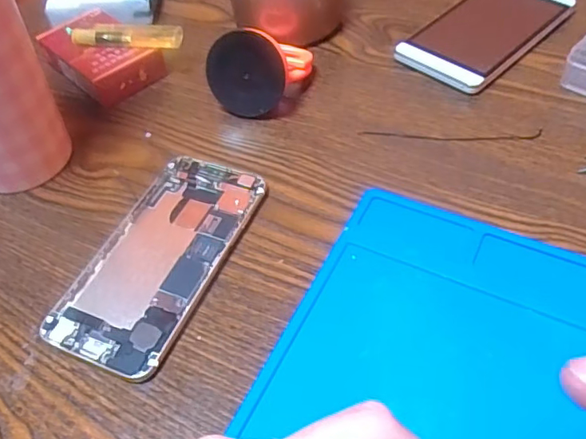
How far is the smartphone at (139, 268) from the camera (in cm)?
30.1
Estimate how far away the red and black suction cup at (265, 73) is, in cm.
38.2
